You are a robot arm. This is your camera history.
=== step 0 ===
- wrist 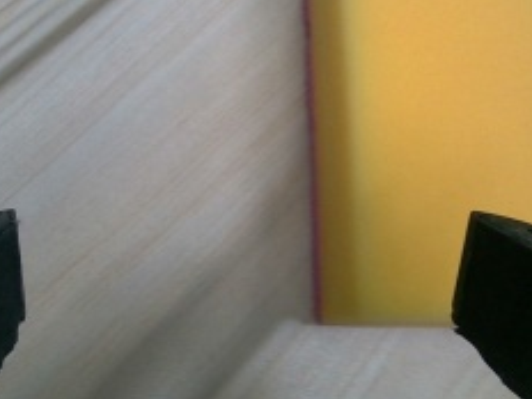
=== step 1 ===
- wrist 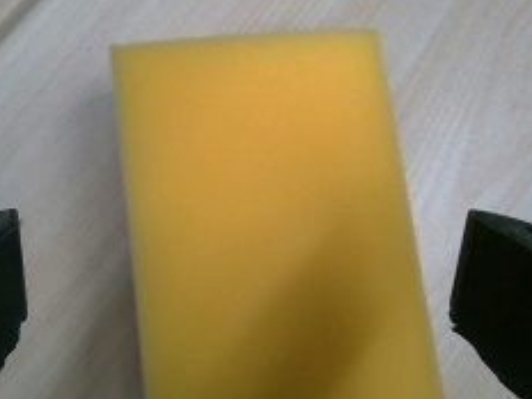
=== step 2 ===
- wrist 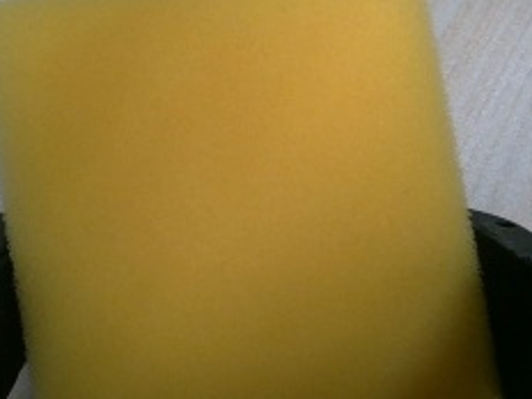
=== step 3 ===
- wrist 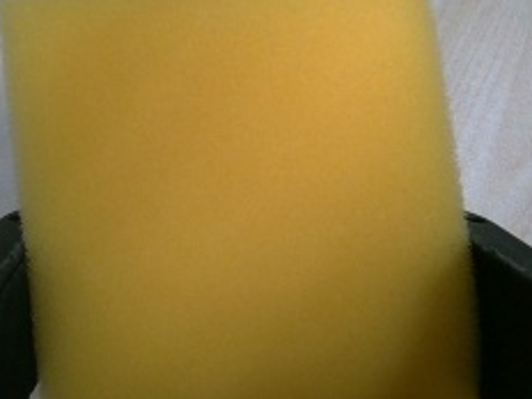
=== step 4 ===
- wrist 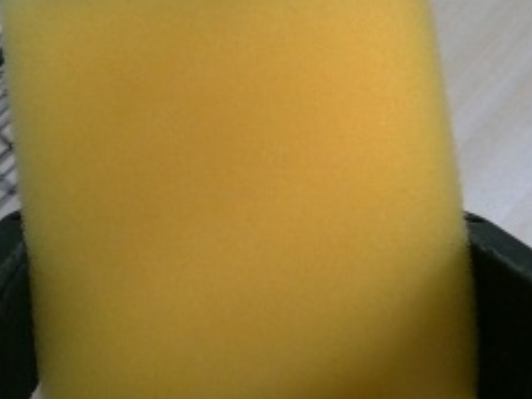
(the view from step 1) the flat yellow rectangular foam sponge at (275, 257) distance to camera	119 millimeters
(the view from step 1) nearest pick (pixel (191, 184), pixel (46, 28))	pixel (191, 184)
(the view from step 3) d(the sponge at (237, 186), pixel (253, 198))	3 millimeters
